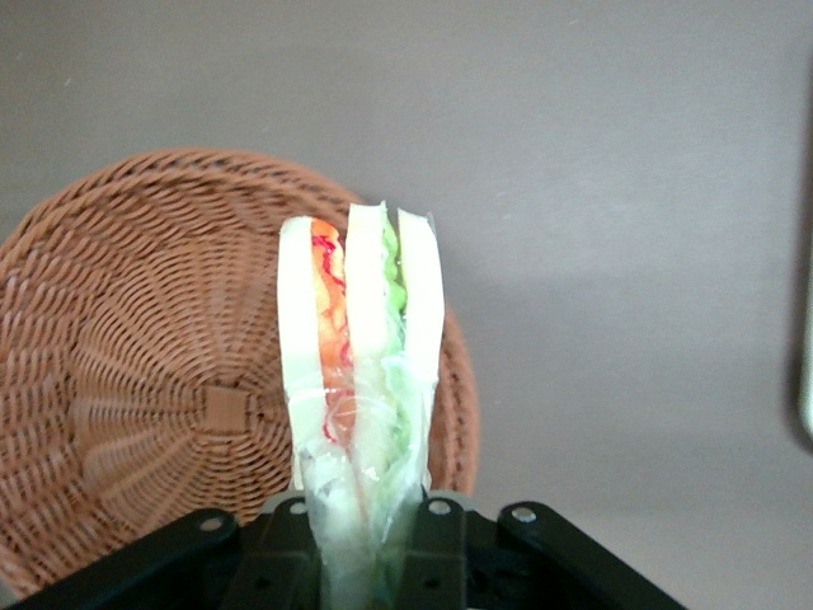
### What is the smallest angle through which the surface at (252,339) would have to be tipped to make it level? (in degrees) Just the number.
2

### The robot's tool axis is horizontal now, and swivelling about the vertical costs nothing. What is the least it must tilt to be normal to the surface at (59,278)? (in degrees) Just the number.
26

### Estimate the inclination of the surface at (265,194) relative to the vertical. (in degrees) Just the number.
24

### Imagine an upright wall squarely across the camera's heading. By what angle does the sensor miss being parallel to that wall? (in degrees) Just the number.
86

